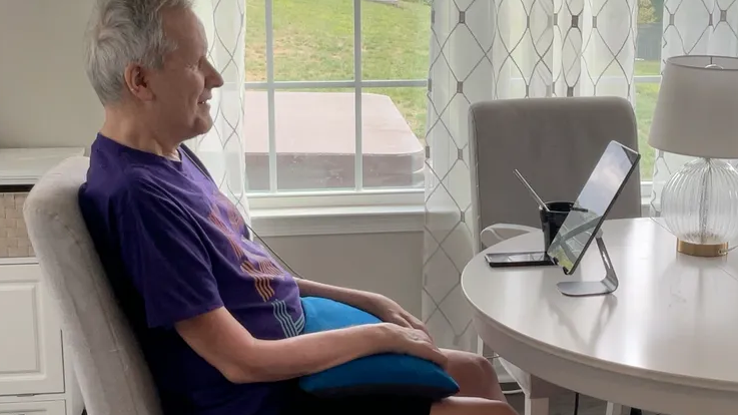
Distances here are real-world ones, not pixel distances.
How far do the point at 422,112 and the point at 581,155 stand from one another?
0.77 m

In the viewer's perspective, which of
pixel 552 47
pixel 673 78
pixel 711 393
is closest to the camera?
pixel 711 393

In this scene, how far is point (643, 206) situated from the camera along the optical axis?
3.41 meters

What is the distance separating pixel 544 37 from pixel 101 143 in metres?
1.67

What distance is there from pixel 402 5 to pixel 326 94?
1.21 feet

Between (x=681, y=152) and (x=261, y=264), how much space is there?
2.90 ft

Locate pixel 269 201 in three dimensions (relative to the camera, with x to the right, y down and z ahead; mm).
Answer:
(-313, -17, 3388)

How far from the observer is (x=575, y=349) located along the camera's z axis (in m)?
1.71

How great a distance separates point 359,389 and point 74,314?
48cm

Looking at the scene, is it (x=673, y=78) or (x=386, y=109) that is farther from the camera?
(x=386, y=109)

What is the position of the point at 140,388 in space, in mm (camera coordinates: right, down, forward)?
(-375, 298, 1771)

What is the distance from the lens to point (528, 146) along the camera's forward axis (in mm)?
2775

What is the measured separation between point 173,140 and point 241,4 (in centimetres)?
124

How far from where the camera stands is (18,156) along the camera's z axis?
10.1 feet

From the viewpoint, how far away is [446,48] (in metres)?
3.14

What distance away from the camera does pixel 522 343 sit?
1.79 metres

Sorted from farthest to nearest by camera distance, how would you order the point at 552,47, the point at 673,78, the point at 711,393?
the point at 552,47 > the point at 673,78 > the point at 711,393

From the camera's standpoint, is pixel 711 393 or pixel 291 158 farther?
pixel 291 158

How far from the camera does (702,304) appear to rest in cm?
192

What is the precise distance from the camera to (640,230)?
95.4 inches

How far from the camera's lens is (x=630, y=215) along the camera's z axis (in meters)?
2.82

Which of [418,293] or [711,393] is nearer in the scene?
[711,393]

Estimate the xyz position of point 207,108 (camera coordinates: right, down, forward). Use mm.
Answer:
(-297, -182, 1981)
